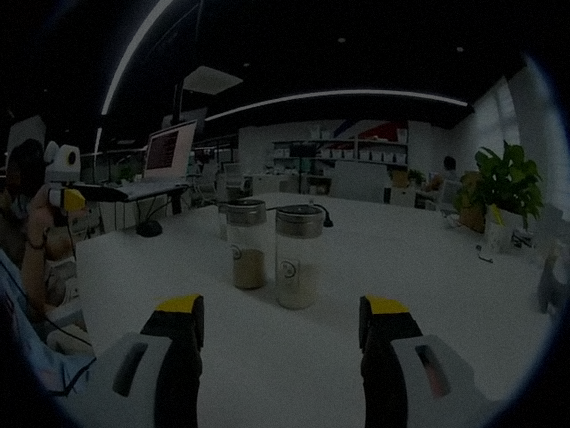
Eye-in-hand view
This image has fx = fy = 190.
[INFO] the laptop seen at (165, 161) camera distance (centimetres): 63.7
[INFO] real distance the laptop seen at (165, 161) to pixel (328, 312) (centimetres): 76.7
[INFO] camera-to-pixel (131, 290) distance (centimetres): 20.1
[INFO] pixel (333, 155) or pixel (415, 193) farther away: pixel (333, 155)
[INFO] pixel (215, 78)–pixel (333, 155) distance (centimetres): 365.5
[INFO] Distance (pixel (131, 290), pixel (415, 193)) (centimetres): 304.5
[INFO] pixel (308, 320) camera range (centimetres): 19.5
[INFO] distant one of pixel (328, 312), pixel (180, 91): pixel (180, 91)
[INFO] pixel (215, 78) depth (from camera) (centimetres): 242.9
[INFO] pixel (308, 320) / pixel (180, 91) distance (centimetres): 92.8
